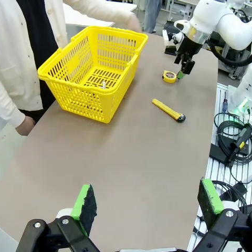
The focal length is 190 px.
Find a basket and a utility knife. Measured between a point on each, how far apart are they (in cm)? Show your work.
Basket: at (94, 71), depth ≈ 79.1 cm
Utility knife: at (168, 110), depth ≈ 68.5 cm
Gap across the image ≈ 35.2 cm
Depth gap = 79.1 − 68.5 = 10.6 cm
Total distance = √(gap across the image² + depth gap²) = √(35.2² + 10.6²) = 36.8 cm
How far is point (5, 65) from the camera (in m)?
0.520
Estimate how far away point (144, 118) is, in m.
0.667
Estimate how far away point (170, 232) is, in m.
0.453
